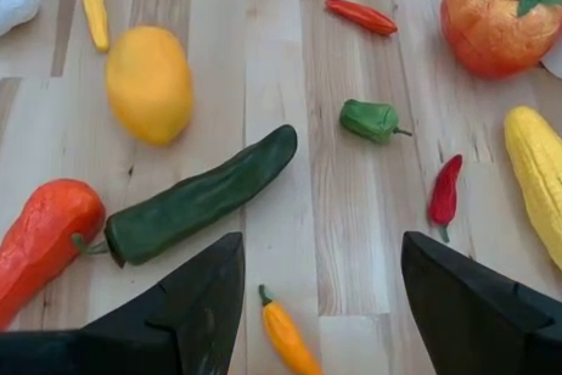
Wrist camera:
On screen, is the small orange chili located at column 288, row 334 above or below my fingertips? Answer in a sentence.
The small orange chili located at column 288, row 334 appears below the fingertips in the image.

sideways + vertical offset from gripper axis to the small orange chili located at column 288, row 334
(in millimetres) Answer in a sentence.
The offset is 10 mm left and 102 mm down.

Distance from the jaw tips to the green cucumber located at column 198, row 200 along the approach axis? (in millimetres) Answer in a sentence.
That'd be 115 mm.

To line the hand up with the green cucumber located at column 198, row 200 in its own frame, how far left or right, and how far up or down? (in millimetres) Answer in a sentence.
The sideways and vertical offset from the gripper's axis to the green cucumber located at column 198, row 200 is 62 mm left and 34 mm down.

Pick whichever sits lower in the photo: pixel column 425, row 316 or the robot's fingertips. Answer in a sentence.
Pixel column 425, row 316 is lower in the photo.

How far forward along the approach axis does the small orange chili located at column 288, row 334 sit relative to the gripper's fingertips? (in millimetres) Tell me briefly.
Around 83 mm to go.

